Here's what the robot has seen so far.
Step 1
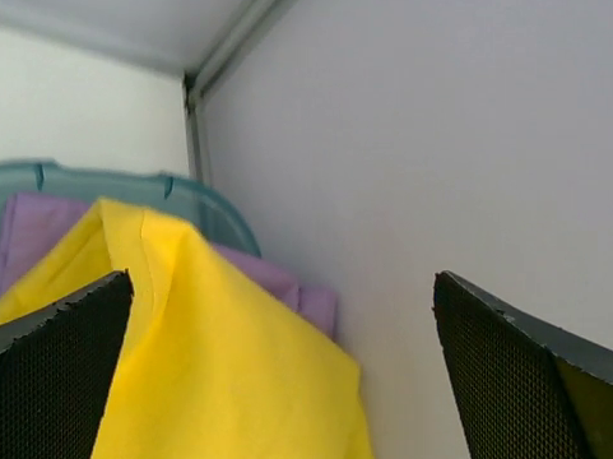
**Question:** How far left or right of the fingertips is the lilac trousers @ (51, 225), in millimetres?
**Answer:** left: 160

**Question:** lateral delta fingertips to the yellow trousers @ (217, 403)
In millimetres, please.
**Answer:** left: 40

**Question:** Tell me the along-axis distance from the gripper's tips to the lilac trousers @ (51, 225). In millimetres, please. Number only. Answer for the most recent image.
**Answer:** 133

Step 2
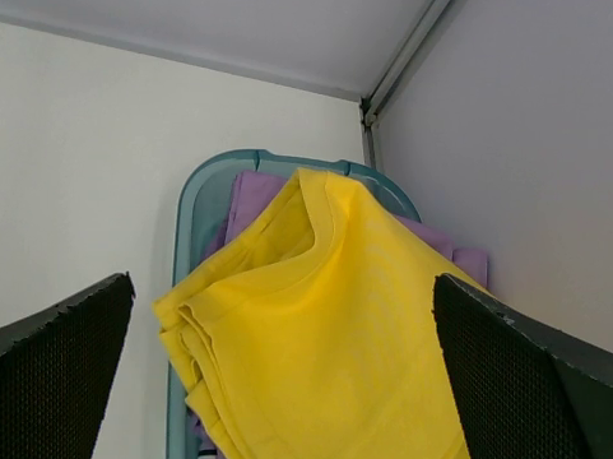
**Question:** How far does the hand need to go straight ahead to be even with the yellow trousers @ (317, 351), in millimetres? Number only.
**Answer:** 97

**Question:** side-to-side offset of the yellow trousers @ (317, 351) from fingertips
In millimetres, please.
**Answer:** right: 25

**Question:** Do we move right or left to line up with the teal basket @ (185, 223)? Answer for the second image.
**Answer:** left

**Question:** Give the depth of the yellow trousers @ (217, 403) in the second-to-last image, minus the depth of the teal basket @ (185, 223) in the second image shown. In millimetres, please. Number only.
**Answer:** -147

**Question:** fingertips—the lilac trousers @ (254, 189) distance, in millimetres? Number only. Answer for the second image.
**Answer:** 341

